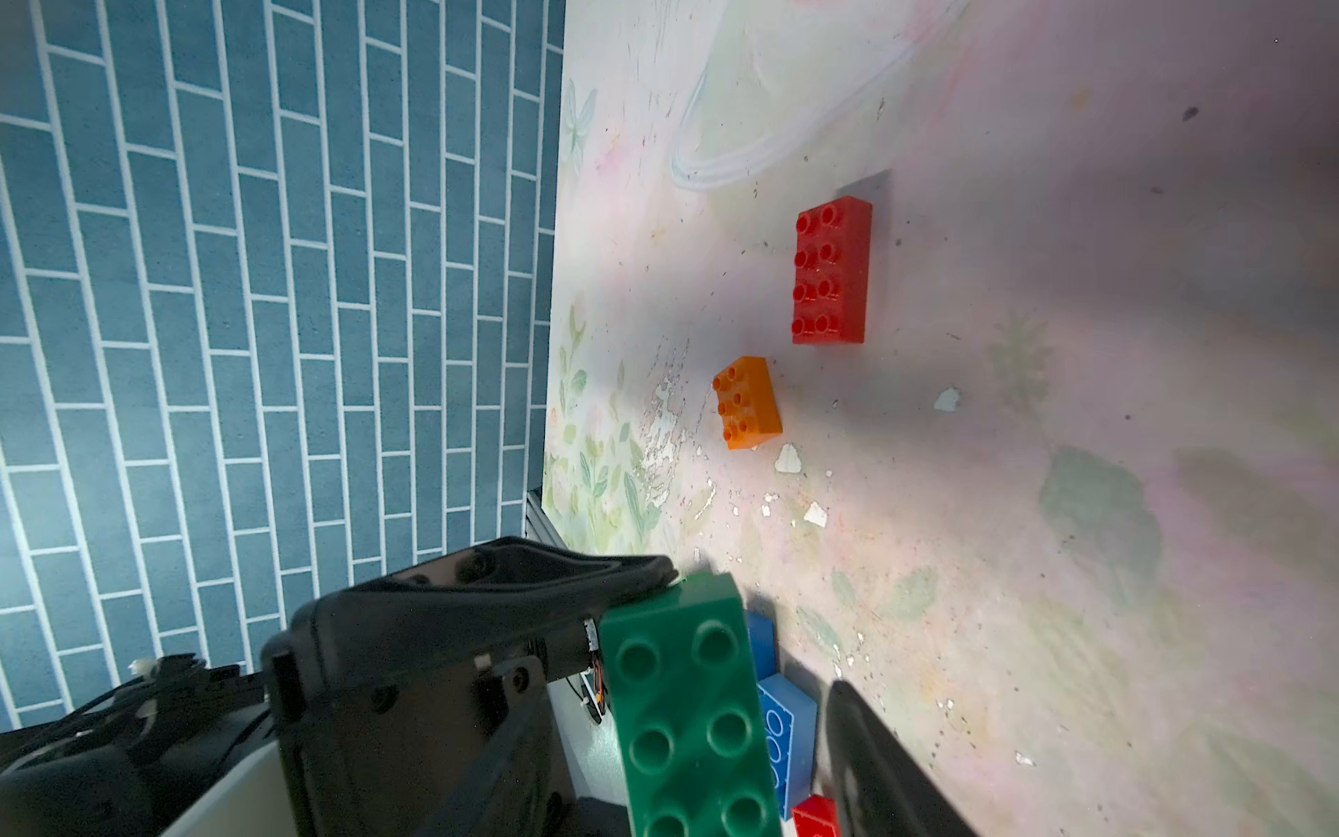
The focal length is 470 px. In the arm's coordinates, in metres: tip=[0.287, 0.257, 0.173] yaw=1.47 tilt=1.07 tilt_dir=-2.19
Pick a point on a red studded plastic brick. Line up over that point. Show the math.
Red studded plastic brick: at (834, 224)
Going straight down, the gripper lands at: (679, 702)
Error right in the image ≈ -0.076 m, after correcting for the viewing angle (in raw pixels, the point is right of the landing spot)
Error up in the image ≈ 0.145 m
Image right, in the arm's axes = (cos(yaw), sin(yaw)) = (cos(1.47), sin(1.47)) = (0.101, 0.995)
Image up, in the arm's axes = (-sin(yaw), cos(yaw)) = (-0.995, 0.101)
Move = error right × image right + error up × image up = -0.076 × (0.101, 0.995) + 0.145 × (-0.995, 0.101) = (-0.152, -0.061) m
New position = tip + move = (0.287, 0.257) + (-0.152, -0.061) = (0.135, 0.196) m
Length of the move = √((-0.152)² + (-0.061)²) = 0.164 m
Lined up to begin with (within 0.02 m)? 0.164 ≥ 0.02, so no
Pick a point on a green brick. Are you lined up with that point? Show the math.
Green brick: at (685, 707)
Going straight down, the gripper lands at: (679, 702)
Error right in the image ≈ 0.006 m
Error up in the image ≈ 0.003 m
Image right, in the arm's axes = (cos(yaw), sin(yaw)) = (cos(1.47), sin(1.47)) = (0.101, 0.995)
Image up, in the arm's axes = (-sin(yaw), cos(yaw)) = (-0.995, 0.101)
Move = error right × image right + error up × image up = 0.006 × (0.101, 0.995) + 0.003 × (-0.995, 0.101) = (-0.002, 0.006) m
New position = tip + move = (0.287, 0.257) + (-0.002, 0.006) = (0.285, 0.263) m
Length of the move = √((-0.002)² + 0.006²) = 0.006 m
Lined up (within 0.02 m)? 0.006 < 0.02, so yes
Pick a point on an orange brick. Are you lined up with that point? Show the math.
Orange brick: at (746, 408)
Going straight down, the gripper lands at: (679, 702)
Error right in the image ≈ -0.145 m, after correcting for the viewing angle (in raw pixels, the point is right of the landing spot)
Error up in the image ≈ 0.064 m
Image right, in the arm's axes = (cos(yaw), sin(yaw)) = (cos(1.47), sin(1.47)) = (0.101, 0.995)
Image up, in the arm's axes = (-sin(yaw), cos(yaw)) = (-0.995, 0.101)
Move = error right × image right + error up × image up = -0.145 × (0.101, 0.995) + 0.064 × (-0.995, 0.101) = (-0.078, -0.138) m
New position = tip + move = (0.287, 0.257) + (-0.078, -0.138) = (0.209, 0.119) m
Length of the move = √((-0.078)² + (-0.138)²) = 0.159 m
Lined up (within 0.02 m)? 0.159 ≥ 0.02, so no
